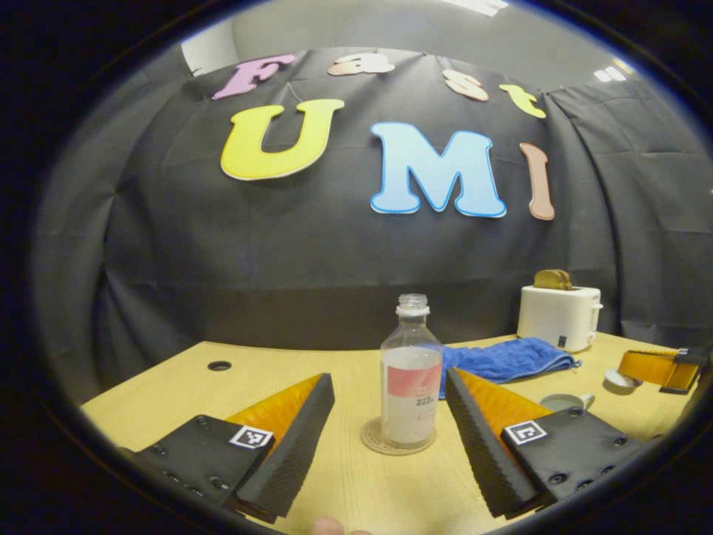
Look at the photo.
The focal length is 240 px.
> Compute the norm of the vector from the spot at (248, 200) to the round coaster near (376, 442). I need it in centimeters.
63 centimetres
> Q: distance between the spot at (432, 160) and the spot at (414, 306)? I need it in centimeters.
53 centimetres
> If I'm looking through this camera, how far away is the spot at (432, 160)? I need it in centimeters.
56 centimetres
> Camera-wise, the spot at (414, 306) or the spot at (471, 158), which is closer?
The spot at (414, 306)
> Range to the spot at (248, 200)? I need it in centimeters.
55 centimetres
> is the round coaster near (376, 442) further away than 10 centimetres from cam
Yep
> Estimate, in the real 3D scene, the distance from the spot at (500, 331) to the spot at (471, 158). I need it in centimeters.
58 centimetres
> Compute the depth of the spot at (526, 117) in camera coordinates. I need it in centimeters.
58 centimetres
